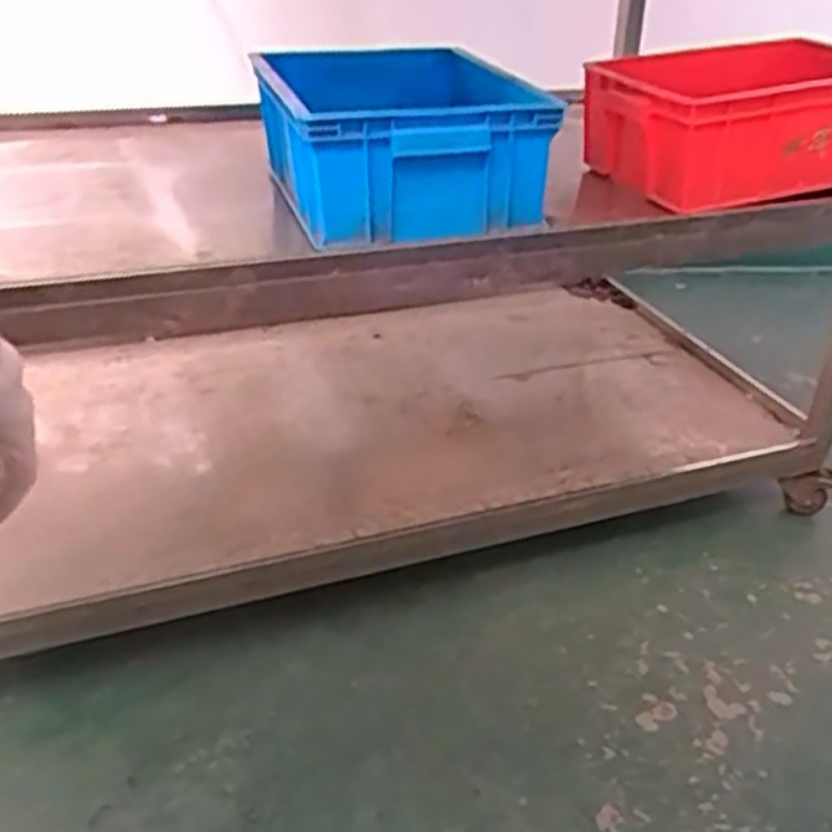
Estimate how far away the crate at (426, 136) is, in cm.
110.6
